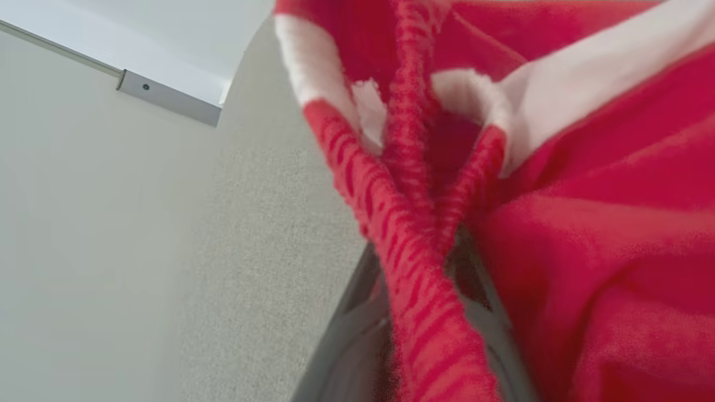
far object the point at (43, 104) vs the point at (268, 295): The point at (43, 104).
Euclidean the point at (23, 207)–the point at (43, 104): 14 cm.
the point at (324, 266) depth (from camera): 27 cm.
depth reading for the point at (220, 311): 39 cm.
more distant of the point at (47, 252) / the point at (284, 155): The point at (47, 252).
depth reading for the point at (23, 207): 70 cm.
